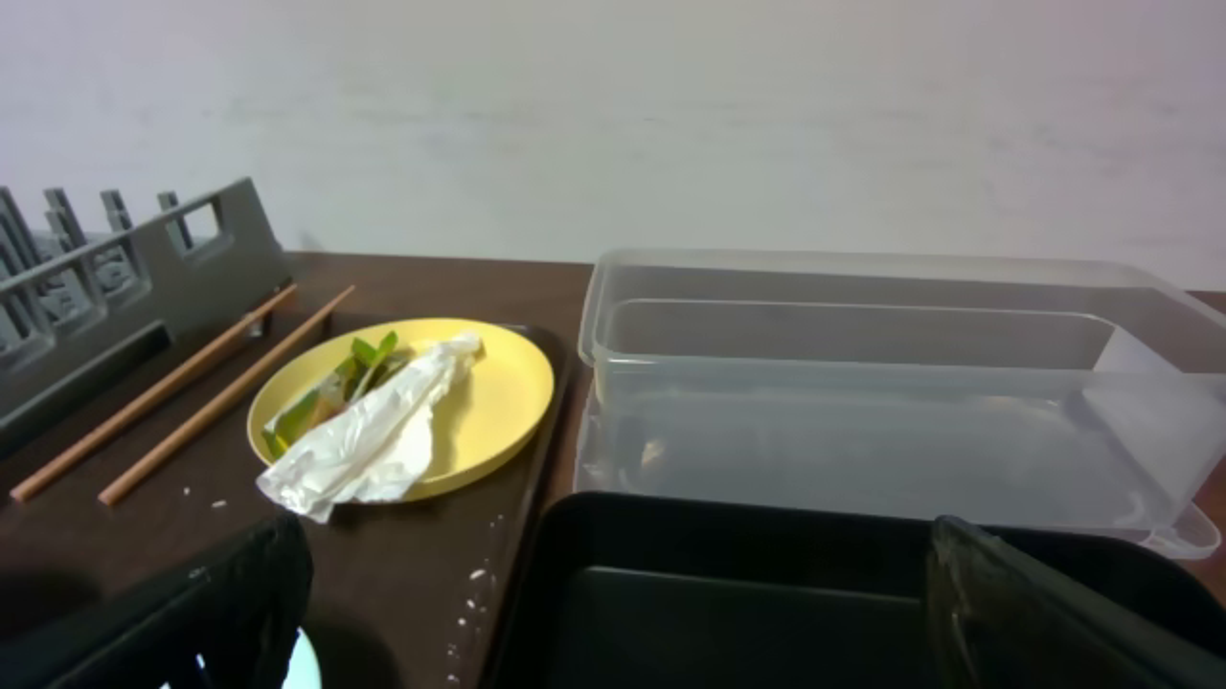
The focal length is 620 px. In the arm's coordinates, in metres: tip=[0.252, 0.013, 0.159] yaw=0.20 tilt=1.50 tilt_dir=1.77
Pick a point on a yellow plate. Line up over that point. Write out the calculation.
Yellow plate: at (491, 410)
Spot straight below the gripper: below the picture
Error right in the picture ≈ -0.081 m
Error up in the picture ≈ 0.263 m
Picture right, in the arm's axes = (cos(yaw), sin(yaw)) = (cos(0.20), sin(0.20)) = (0.980, 0.199)
Picture up, in the arm's axes = (-sin(yaw), cos(yaw)) = (-0.199, 0.980)
Move = error right · picture right + error up · picture up = -0.081 · (0.980, 0.199) + 0.263 · (-0.199, 0.980) = (-0.132, 0.242) m
Goal = tip + move = (0.252, 0.013) + (-0.132, 0.242) = (0.120, 0.255) m
Distance to move = √((-0.132)² + 0.242²) = 0.276 m
Lined up to begin with (within 0.02 m)? 0.276 ≥ 0.02, so no
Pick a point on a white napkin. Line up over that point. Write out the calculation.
White napkin: at (359, 458)
Spot straight below the gripper: below the picture
Error right in the picture ≈ -0.134 m
Error up in the picture ≈ 0.186 m
Picture right, in the arm's axes = (cos(yaw), sin(yaw)) = (cos(0.20), sin(0.20)) = (0.980, 0.199)
Picture up, in the arm's axes = (-sin(yaw), cos(yaw)) = (-0.199, 0.980)
Move = error right · picture right + error up · picture up = -0.134 · (0.980, 0.199) + 0.186 · (-0.199, 0.980) = (-0.168, 0.156) m
Goal = tip + move = (0.252, 0.013) + (-0.168, 0.156) = (0.084, 0.169) m
Distance to move = √((-0.168)² + 0.156²) = 0.229 m
Lined up to begin with (within 0.02 m)? 0.229 ≥ 0.02, so no
